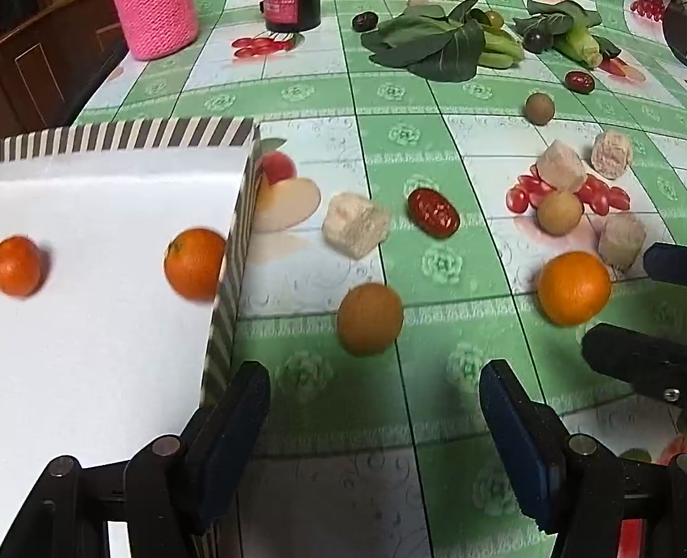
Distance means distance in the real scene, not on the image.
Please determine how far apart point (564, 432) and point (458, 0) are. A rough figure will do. Roughly 50 centimeters
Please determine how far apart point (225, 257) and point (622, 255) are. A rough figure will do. Roughly 19 centimeters
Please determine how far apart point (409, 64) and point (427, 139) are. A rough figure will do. Roughly 9 centimeters
